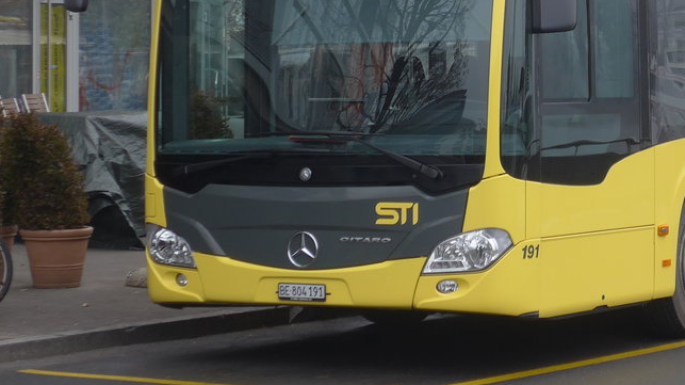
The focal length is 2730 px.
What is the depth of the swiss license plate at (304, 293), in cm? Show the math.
Endpoints: (276, 292), (326, 293)
Actual size: about 27.5 cm
Size in pixels = sqrt((326 - 276)^2 + (293 - 292)^2) = 50 px
Distance from the camera = focal length * actual size / size in pixels = 2730 * 27.5 / 50 = 1501.5 cm
